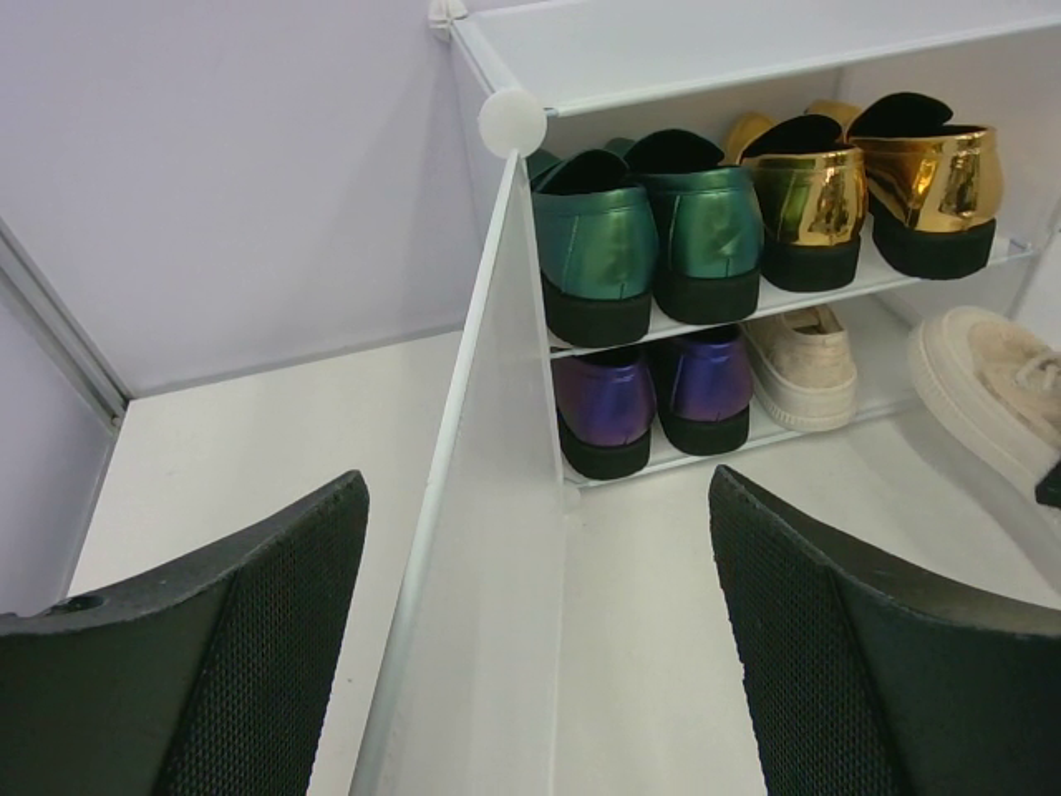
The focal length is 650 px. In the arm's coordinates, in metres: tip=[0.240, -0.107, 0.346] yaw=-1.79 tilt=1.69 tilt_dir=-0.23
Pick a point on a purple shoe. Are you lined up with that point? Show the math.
Purple shoe: pixel (605, 398)
Spot straight below the gripper: below the picture
Offset right in the picture ≈ 0.035 m
Offset up in the picture ≈ 0.273 m
Picture right, in the arm's axes = (cos(yaw), sin(yaw)) = (cos(-1.79), sin(-1.79)) = (-0.217, -0.976)
Picture up, in the arm's axes = (-sin(yaw), cos(yaw)) = (0.976, -0.217)
Move = offset right × picture right + offset up × picture up = 0.035 × (-0.217, -0.976) + 0.273 × (0.976, -0.217) = (0.259, -0.093) m
Goal = tip + move = (0.240, -0.107) + (0.259, -0.093) = (0.499, -0.200) m
Length of the move = √(0.259² + (-0.093)²) = 0.275 m
Lined up (within 0.02 m)? 0.275 ≥ 0.02, so no
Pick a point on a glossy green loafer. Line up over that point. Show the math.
Glossy green loafer: pixel (594, 228)
Spot straight below the gripper: below the picture
Offset right in the picture ≈ 0.030 m
Offset up in the picture ≈ 0.278 m
Picture right, in the arm's axes = (cos(yaw), sin(yaw)) = (cos(-1.79), sin(-1.79)) = (-0.217, -0.976)
Picture up, in the arm's axes = (-sin(yaw), cos(yaw)) = (0.976, -0.217)
Move = offset right × picture right + offset up × picture up = 0.030 × (-0.217, -0.976) + 0.278 × (0.976, -0.217) = (0.265, -0.090) m
Goal = tip + move = (0.240, -0.107) + (0.265, -0.090) = (0.505, -0.197) m
Length of the move = √(0.265² + (-0.090)²) = 0.280 m
Lined up already (within 0.02 m)? 0.280 ≥ 0.02, so no
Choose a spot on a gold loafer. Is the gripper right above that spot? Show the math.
Gold loafer: pixel (934, 169)
Spot straight below the gripper: below the picture
Offset right in the picture ≈ 0.272 m
Offset up in the picture ≈ 0.341 m
Picture right, in the arm's axes = (cos(yaw), sin(yaw)) = (cos(-1.79), sin(-1.79)) = (-0.217, -0.976)
Picture up, in the arm's axes = (-sin(yaw), cos(yaw)) = (0.976, -0.217)
Move = offset right × picture right + offset up × picture up = 0.272 × (-0.217, -0.976) + 0.341 × (0.976, -0.217) = (0.274, -0.339) m
Goal = tip + move = (0.240, -0.107) + (0.274, -0.339) = (0.514, -0.446) m
Length of the move = √(0.274² + (-0.339)²) = 0.436 m
Lined up (within 0.02 m)? 0.436 ≥ 0.02, so no
